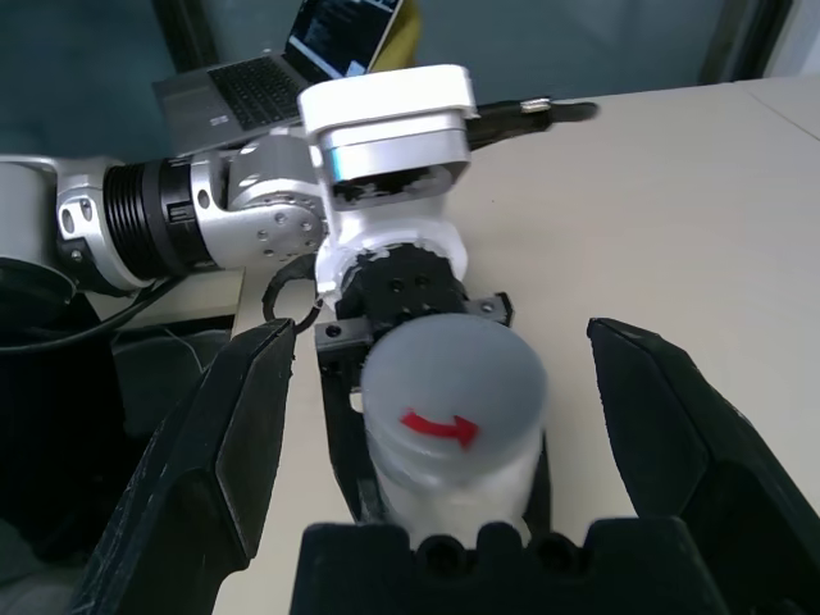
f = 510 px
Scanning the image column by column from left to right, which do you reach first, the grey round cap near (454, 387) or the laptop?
the laptop
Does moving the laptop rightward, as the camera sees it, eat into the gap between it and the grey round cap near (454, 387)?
yes
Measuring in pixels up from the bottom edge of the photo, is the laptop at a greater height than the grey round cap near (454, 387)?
yes
